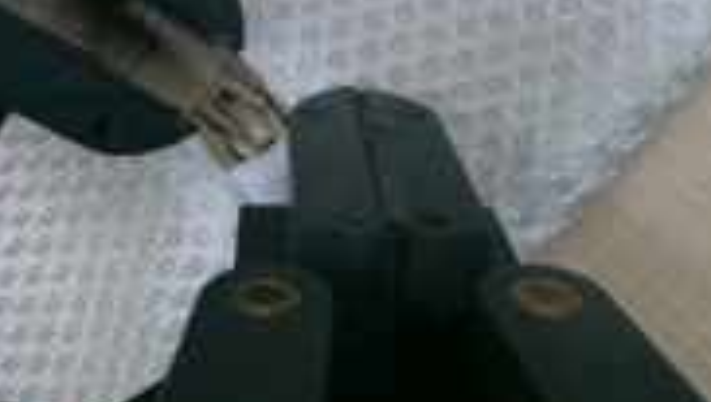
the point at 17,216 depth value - 117 mm
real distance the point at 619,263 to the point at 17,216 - 81 mm
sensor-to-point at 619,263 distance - 112 mm
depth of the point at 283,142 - 110 mm
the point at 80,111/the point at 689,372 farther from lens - the point at 689,372
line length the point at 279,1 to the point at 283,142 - 19 mm
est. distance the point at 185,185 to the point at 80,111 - 28 mm
